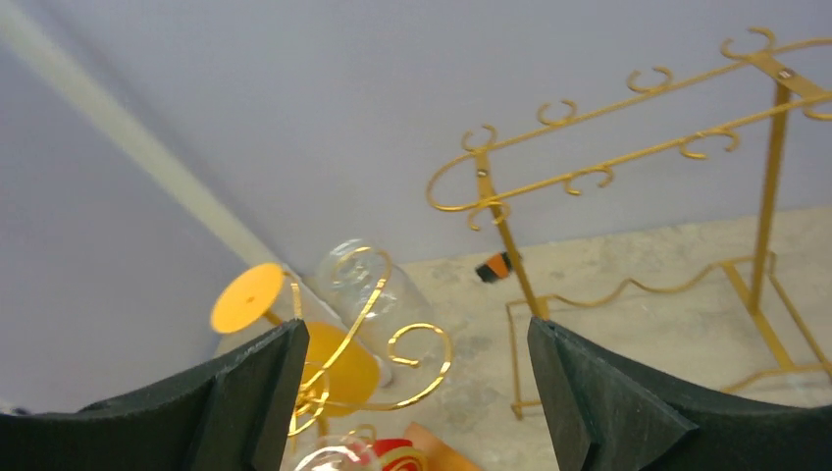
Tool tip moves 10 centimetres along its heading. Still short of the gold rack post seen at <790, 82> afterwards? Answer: Yes.
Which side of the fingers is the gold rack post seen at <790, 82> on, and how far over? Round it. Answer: 25 centimetres to the right.
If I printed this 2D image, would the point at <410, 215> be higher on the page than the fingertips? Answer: Yes.
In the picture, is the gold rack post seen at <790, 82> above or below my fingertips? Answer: Above.
